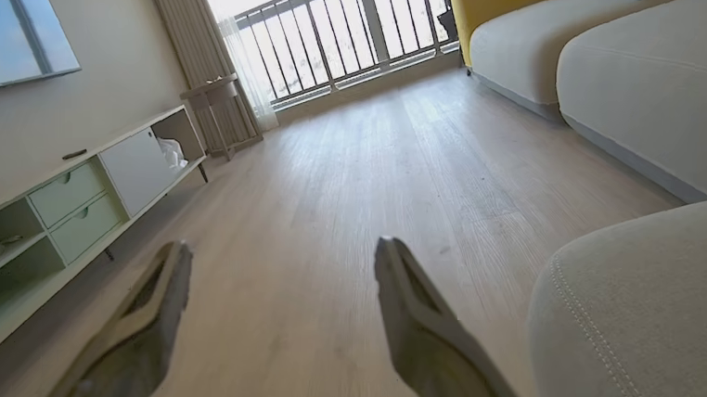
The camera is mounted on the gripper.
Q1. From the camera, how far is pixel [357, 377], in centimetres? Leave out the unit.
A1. 92.6

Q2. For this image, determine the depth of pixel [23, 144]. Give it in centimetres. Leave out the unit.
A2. 180.2

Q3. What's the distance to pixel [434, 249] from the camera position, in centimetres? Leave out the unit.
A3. 127.5

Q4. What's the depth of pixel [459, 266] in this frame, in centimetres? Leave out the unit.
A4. 117.2

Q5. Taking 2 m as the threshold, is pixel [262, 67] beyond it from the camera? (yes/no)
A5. Yes.

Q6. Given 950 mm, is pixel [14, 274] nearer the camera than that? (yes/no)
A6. No.

